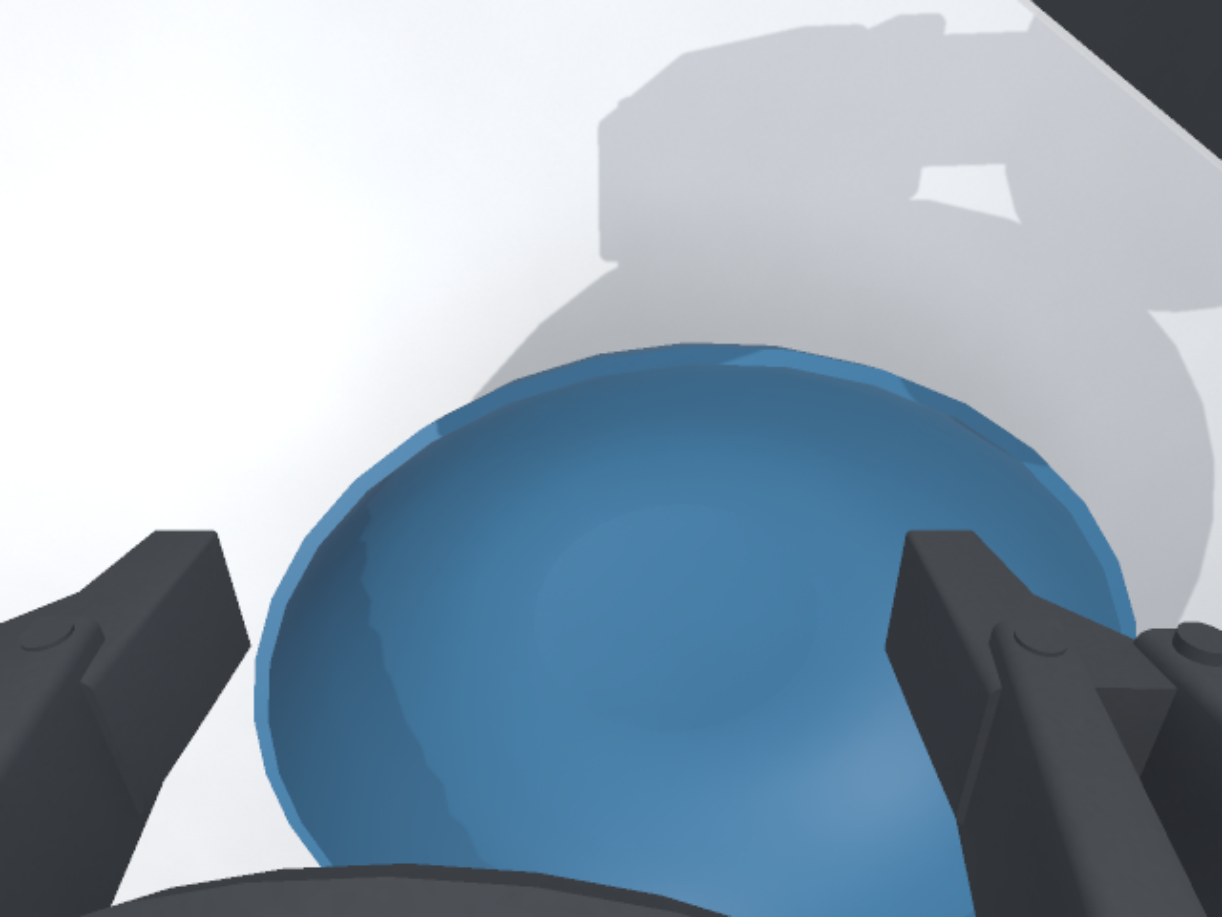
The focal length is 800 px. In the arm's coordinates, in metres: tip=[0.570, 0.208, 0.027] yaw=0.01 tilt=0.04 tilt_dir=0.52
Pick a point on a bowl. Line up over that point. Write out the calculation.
Bowl: pixel (653, 633)
Spot straight below the gripper: (575, 395)
Gap right in the image ≈ 0.018 m
Gap up in the image ≈ -0.079 m
Image right, in the arm's axes = (cos(yaw), sin(yaw)) = (cos(0.01), sin(0.01)) = (1.000, 0.010)
Image up, in the arm's axes = (-sin(yaw), cos(yaw)) = (-0.010, 1.000)
Move = gap right × image right + gap up × image up = 0.018 × (1.000, 0.010) + (-0.079) × (-0.010, 1.000) = (0.019, -0.079) m
Goal = tip + move = (0.570, 0.208) + (0.019, -0.079) = (0.589, 0.129) m
Distance to move = √(0.019² + (-0.079)²) = 0.081 m
Lined up already (within 0.02 m)? 0.081 ≥ 0.02, so no
